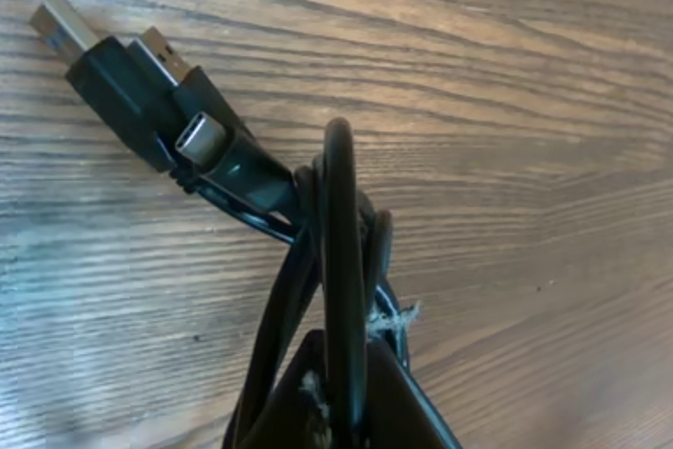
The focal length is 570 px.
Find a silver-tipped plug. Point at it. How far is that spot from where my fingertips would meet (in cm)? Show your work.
Where the fingertips would meet: pixel (349, 362), depth ~ 9.5 cm
Silver-tipped plug: pixel (60, 25), depth ~ 14.1 cm
Forward = object depth - fingertip depth = 14.1 - 9.5 = 4.6 cm
Right of the fingertips ~ -7.2 cm
Down from the fingertips ~ -6.7 cm
Total distance = sqrt(forward**2 + right**2 + down**2) = sqrt(4.6**2 + (-7.2)**2 + (-6.7)**2) = 10.9 cm
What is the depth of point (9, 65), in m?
0.144
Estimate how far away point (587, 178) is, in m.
0.315
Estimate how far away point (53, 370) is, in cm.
18.1
